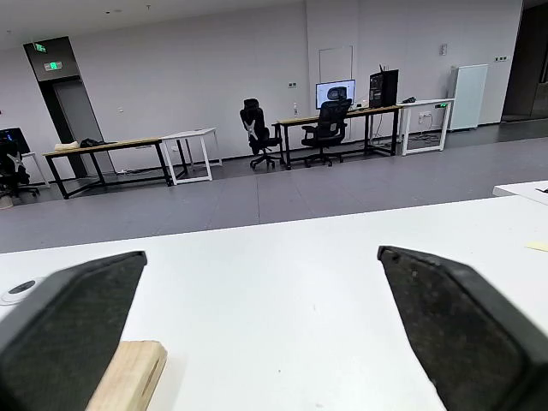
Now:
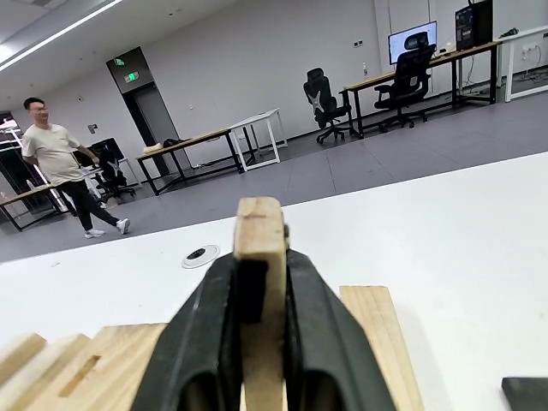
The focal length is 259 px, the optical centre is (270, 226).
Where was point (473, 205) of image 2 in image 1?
[301, 251]
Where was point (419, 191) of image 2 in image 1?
[272, 234]
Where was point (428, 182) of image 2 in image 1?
[282, 227]
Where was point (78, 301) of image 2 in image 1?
out of view
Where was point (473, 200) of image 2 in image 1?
[303, 247]
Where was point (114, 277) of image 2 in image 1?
out of view
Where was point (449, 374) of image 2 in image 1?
out of view
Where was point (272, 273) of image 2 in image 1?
out of view
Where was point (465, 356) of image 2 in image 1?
out of view
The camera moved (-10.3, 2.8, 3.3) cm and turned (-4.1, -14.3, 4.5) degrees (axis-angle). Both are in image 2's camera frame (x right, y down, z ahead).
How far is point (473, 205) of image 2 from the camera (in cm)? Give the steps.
Same point in image 1: (301, 251)
Lens distortion: small
With the camera's turn undone = (301, 251) rotated by (4.1, 14.3, -4.5) degrees = (371, 228)
Disparity in x = 371 - 473 = -102 px
Pixels from centre = 371 - 270 = 101 px
Depth = (focal length * move right - pixels from centre * move ahead) / disparity = (259 * (-10.3) - 101 * 3.3) / (-102) = (-2667.7 - 333.3) / (-102) = -3001 / (-102) = 29.4 cm
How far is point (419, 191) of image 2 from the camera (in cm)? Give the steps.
Same point in image 1: (272, 234)
Lens distortion: small
With the camera's turn undone = (272, 234) rotated by (4.1, 14.3, -4.5) degrees = (338, 213)
Disparity in x = 338 - 419 = -81 px
Pixels from centre = 338 - 270 = 68 px
Depth = (focal length * move right - pixels from centre * move ahead) / disparity = (259 * (-10.3) - 68 * 3.3) / (-81) = (-2667.7 - 224.4) / (-81) = -2892.1 / (-81) = 35.7 cm
